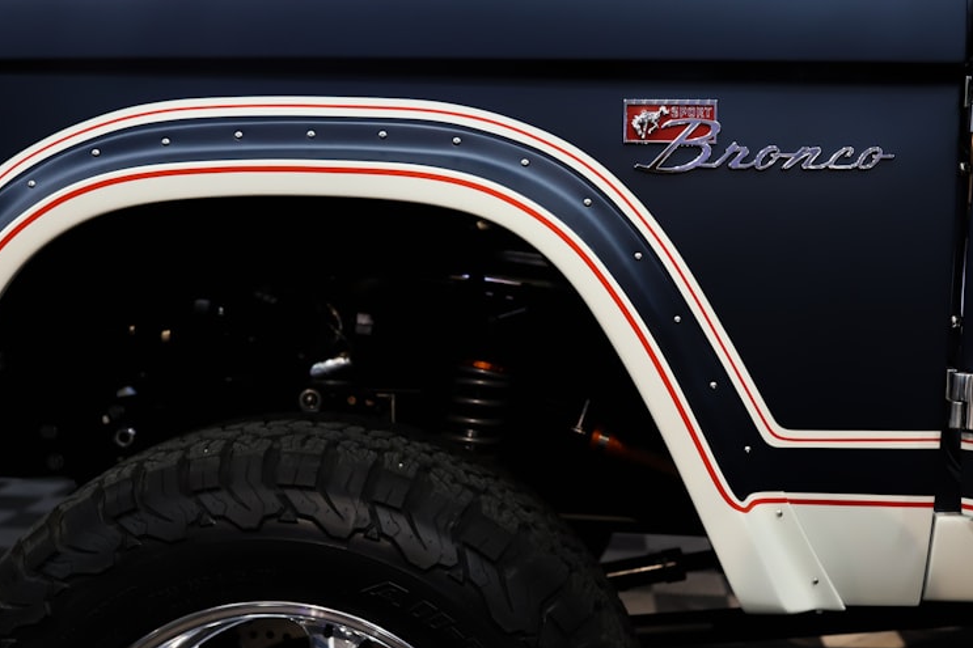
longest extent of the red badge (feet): 0.3
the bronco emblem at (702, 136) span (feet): 0.9
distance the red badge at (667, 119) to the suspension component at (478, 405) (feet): 1.5
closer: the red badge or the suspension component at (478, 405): red badge
